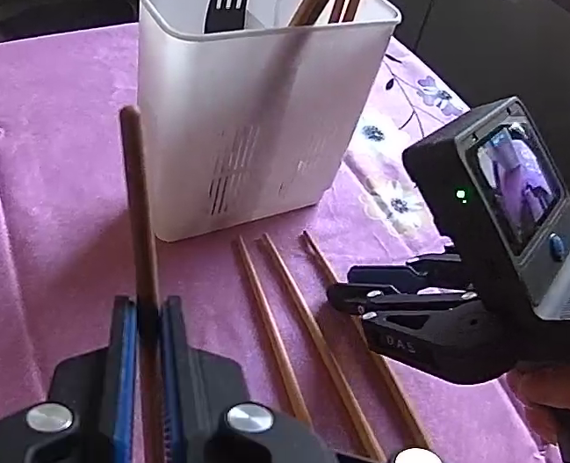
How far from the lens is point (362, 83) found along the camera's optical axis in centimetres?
31.2

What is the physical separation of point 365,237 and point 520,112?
167mm

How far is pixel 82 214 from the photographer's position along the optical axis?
1.129 feet

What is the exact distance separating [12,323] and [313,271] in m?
0.194

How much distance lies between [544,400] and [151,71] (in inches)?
9.82

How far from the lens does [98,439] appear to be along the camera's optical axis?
74 millimetres

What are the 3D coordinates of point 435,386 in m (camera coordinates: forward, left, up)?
(0.328, -0.100, -0.098)

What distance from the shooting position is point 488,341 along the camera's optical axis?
218 mm

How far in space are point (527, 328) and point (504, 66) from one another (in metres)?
0.861

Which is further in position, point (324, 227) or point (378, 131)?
point (378, 131)

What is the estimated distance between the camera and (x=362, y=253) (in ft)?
1.258

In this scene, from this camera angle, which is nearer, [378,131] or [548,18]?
[378,131]

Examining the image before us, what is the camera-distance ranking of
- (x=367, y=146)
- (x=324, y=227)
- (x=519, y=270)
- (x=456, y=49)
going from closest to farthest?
(x=519, y=270) < (x=324, y=227) < (x=367, y=146) < (x=456, y=49)

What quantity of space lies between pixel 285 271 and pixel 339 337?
5.7 centimetres

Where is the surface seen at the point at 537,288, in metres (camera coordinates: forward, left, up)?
(0.212, -0.110, -0.026)

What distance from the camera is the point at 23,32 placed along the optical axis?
5.306 feet

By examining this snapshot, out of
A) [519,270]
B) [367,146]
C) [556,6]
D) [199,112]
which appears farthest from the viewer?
[556,6]

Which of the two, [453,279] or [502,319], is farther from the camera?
[453,279]

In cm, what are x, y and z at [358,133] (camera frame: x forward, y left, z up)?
(47.4, -6.7, 8.4)

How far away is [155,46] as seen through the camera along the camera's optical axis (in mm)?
244

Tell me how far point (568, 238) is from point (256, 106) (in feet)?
0.581

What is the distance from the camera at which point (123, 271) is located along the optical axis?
1.064 ft

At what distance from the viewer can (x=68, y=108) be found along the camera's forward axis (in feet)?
1.342
